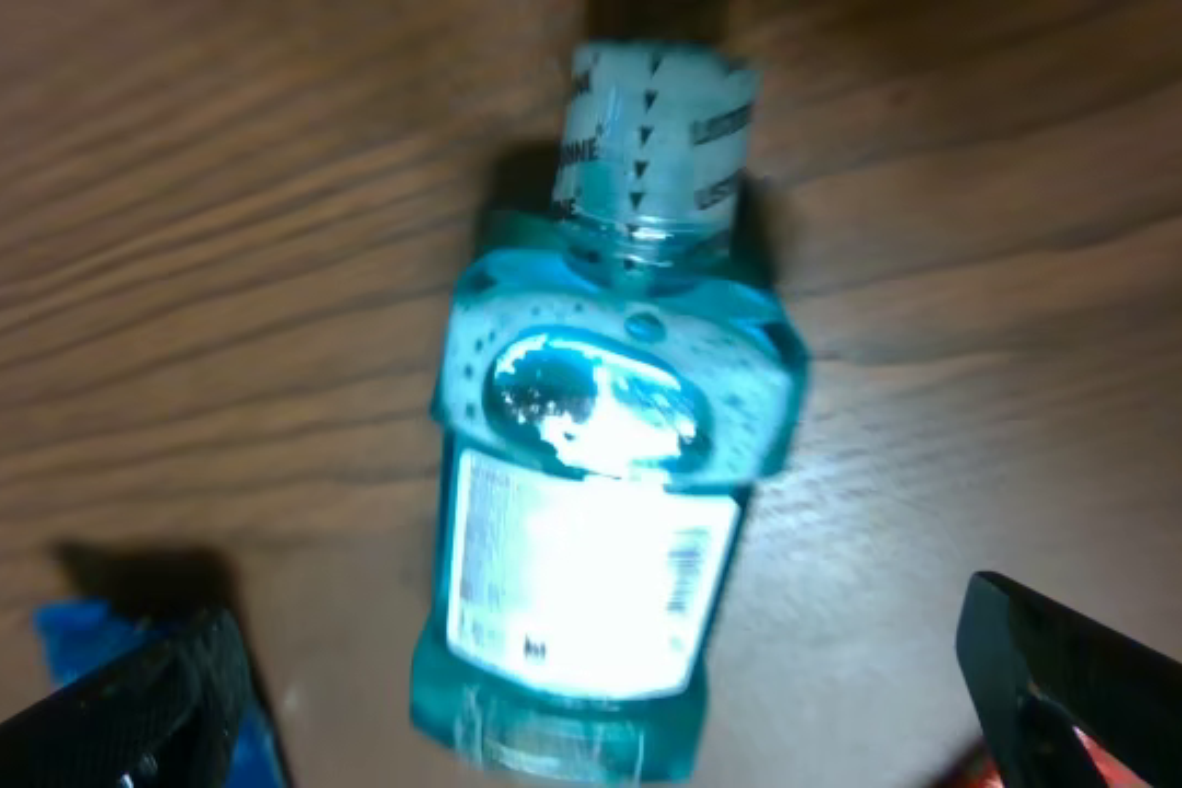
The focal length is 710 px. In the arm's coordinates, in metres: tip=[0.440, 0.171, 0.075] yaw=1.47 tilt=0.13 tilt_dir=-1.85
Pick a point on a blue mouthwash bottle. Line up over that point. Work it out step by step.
Blue mouthwash bottle: at (620, 392)
Going straight down, the gripper lands at: (611, 489)
Error right in the picture: about 0.001 m
Error up in the picture: about 0.020 m
Picture right, in the arm's axes = (cos(yaw), sin(yaw)) = (cos(1.47), sin(1.47)) = (0.101, 0.995)
Picture up, in the arm's axes = (-sin(yaw), cos(yaw)) = (-0.995, 0.101)
Move = error right * picture right + error up * picture up = 0.001 * (0.101, 0.995) + 0.020 * (-0.995, 0.101) = (-0.020, 0.003) m
Goal = tip + move = (0.440, 0.171) + (-0.020, 0.003) = (0.420, 0.174) m
Distance to move = sqrt((-0.020)^2 + 0.003^2) = 0.02022 m
Already lined up (within 0.02 m)? 0.02022 >= 0.02, so no
